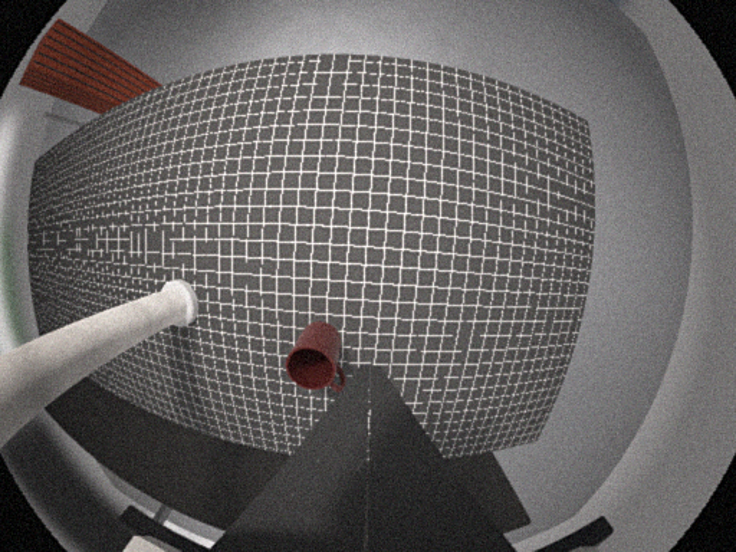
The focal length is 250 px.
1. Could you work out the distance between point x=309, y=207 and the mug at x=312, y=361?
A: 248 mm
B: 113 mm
A
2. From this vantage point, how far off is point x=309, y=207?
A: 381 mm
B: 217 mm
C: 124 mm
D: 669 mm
A
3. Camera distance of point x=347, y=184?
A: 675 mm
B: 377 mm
B
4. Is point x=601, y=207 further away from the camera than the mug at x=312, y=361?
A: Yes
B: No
A
